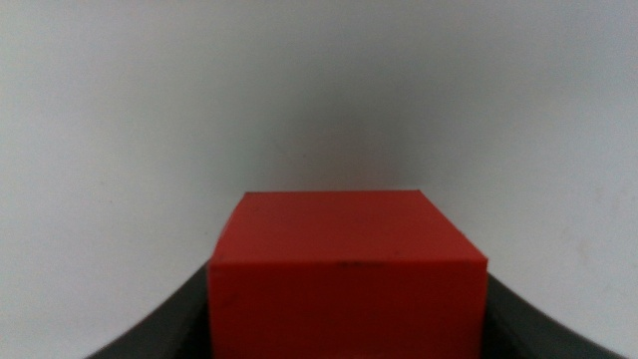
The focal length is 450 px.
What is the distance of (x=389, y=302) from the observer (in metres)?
0.083

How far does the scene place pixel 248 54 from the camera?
13.4 centimetres

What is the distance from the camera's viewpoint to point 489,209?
145mm

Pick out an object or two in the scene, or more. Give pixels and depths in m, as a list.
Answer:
- red cube (348, 284): 0.082 m

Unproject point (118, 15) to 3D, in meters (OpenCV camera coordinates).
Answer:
(-0.056, -0.048, 0.131)

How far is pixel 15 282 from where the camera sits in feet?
0.458

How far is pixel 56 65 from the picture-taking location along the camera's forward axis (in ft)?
0.432

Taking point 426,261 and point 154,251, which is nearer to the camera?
point 426,261

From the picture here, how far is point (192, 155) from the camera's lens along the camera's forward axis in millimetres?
137

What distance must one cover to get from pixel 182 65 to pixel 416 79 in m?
0.070

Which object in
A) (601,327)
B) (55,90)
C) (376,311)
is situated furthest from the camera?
(601,327)

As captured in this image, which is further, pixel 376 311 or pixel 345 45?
pixel 345 45

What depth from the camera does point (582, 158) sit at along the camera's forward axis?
14.4cm

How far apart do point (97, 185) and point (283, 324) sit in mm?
85

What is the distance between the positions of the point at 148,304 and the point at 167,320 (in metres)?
0.063

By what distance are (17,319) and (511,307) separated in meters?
0.143

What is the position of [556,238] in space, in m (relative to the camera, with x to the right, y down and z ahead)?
(0.080, 0.019, 0.147)

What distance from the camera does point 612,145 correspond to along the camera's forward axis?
144mm
